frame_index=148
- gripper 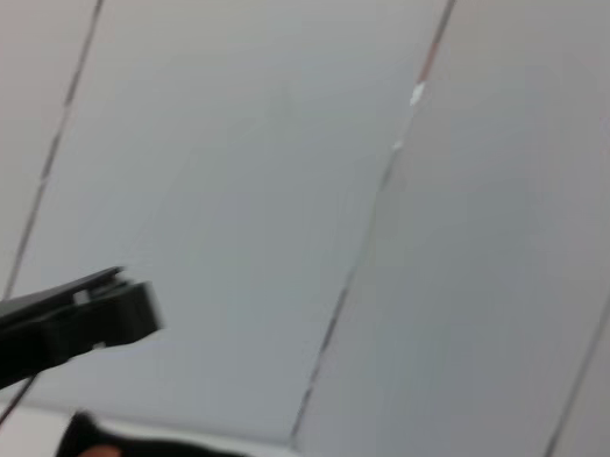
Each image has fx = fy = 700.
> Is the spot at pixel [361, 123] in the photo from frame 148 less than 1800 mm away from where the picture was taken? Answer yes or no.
Yes
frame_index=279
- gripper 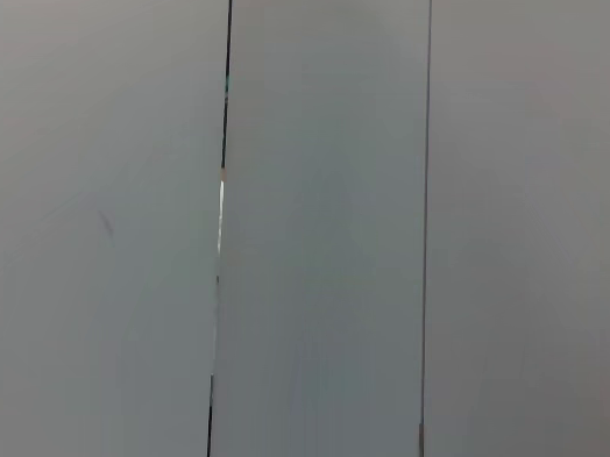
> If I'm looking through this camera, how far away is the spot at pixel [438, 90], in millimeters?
Around 702 mm.
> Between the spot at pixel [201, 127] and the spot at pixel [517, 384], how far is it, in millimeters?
Around 597 mm, point to point.
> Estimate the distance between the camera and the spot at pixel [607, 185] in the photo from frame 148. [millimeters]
Roughly 615 mm.
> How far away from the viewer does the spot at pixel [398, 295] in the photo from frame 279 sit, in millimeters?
Around 717 mm.
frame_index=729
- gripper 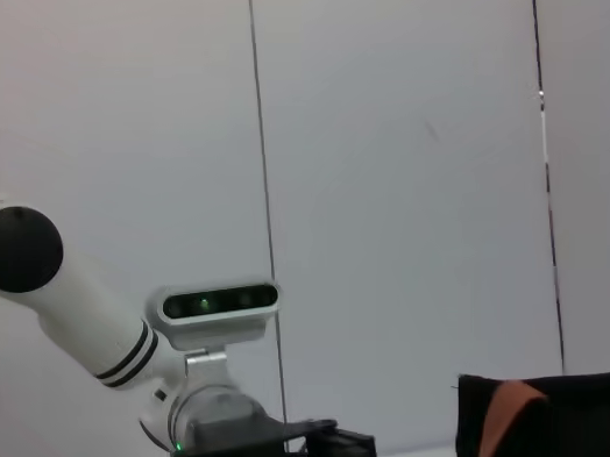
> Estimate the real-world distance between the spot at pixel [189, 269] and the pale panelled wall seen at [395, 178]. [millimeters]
Around 299 mm, point to point.
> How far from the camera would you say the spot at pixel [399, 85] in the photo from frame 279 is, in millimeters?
747 mm from the camera.
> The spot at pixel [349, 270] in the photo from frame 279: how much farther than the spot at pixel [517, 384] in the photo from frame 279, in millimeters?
That's about 189 mm.
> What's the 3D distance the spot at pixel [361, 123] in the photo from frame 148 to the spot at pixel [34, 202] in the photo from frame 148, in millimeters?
Estimated: 400 mm.
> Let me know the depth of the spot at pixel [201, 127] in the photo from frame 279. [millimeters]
Approximately 1011 mm.
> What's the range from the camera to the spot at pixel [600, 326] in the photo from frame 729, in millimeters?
913 mm from the camera.
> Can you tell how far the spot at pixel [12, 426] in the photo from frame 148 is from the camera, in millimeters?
That's 755 mm.
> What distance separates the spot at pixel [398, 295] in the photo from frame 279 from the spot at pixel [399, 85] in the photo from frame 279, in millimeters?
Around 222 mm.
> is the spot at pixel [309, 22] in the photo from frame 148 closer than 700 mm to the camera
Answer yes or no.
No
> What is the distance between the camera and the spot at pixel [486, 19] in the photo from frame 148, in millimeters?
It's about 836 mm away.
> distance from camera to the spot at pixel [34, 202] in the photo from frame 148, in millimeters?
Somewhere near 782 mm.
